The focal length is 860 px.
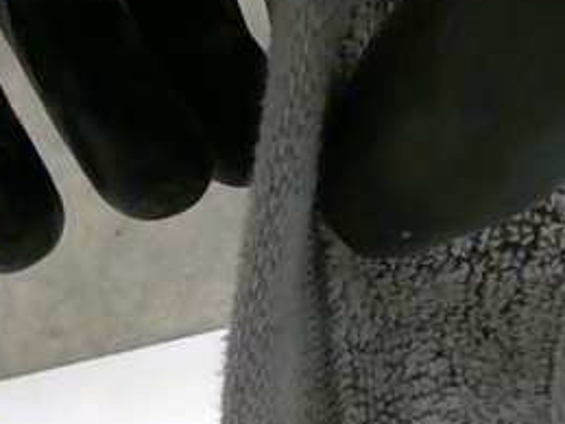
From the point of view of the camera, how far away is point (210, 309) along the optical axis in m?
0.74

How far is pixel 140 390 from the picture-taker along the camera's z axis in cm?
63.3

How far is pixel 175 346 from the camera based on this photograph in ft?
2.33

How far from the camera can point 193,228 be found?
0.72m

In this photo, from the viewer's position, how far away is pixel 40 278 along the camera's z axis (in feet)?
2.24

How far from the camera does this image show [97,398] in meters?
0.62

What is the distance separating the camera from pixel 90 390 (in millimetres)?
644

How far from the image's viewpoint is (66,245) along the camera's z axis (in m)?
0.69

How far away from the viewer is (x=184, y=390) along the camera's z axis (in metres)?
0.62
